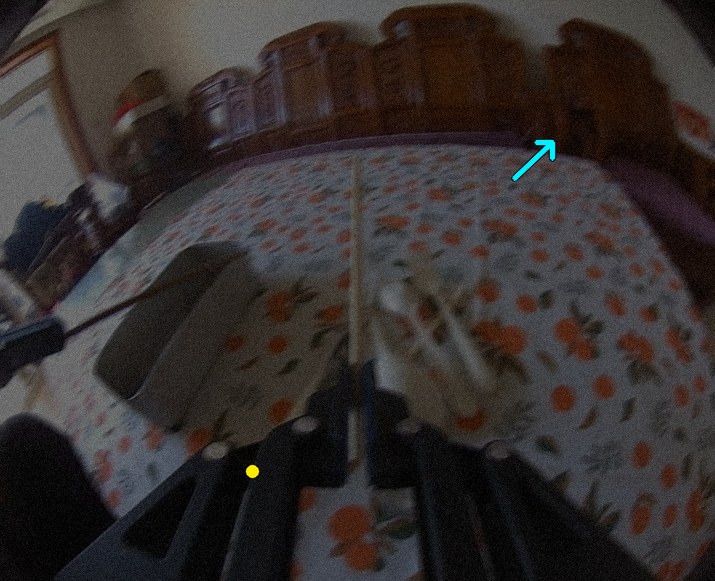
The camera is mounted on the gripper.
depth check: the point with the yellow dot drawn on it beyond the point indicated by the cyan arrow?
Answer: no
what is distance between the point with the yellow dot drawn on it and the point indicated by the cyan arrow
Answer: roughly 875 mm
